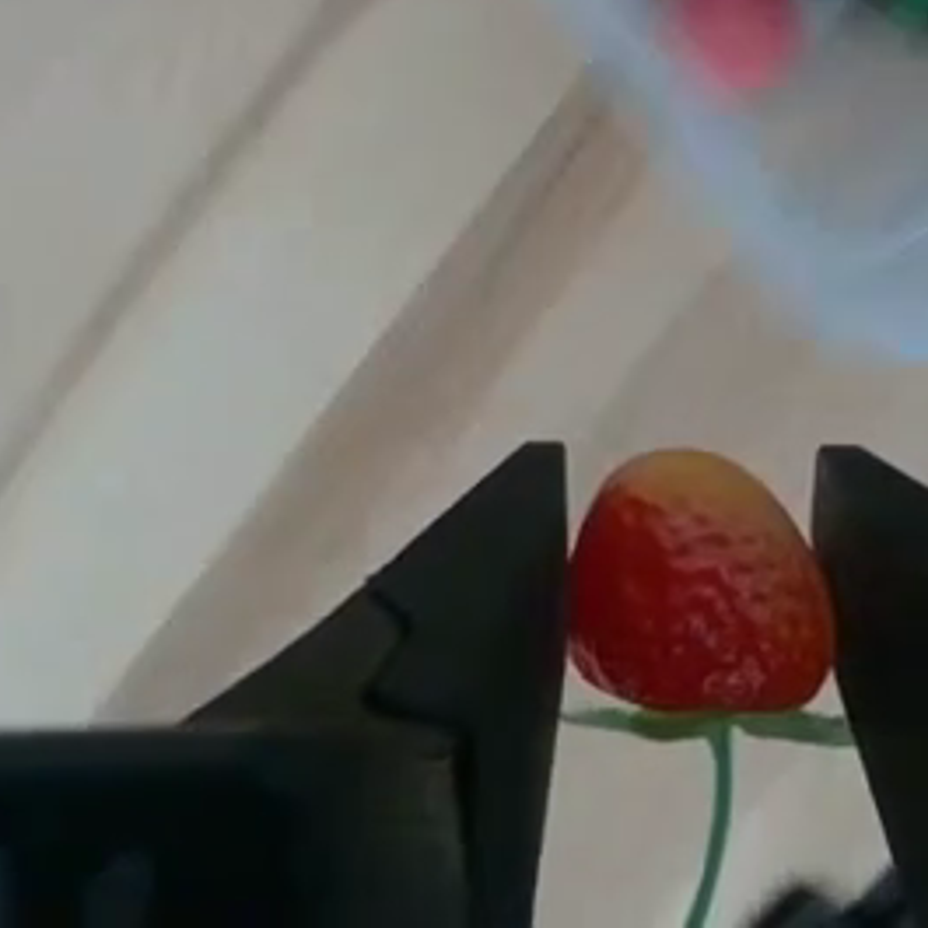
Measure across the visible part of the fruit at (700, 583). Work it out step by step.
Actual size ≈ 2.2 cm
Opposite edges: (700, 453), (700, 709)
Size in the image = 709 - 453 = 256 px
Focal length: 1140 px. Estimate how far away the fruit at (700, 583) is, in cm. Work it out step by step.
Distance from the camera = focal length * actual size / size in the image = 1140 * 2.2 / 256 = 9.8 cm
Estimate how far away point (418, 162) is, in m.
0.22
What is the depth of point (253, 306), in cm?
22.3
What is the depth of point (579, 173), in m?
0.23
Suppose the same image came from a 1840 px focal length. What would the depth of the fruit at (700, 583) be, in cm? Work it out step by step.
Distance from the camera = focal length * actual size / size in the image = 1840 * 2.2 / 256 = 15.8 cm
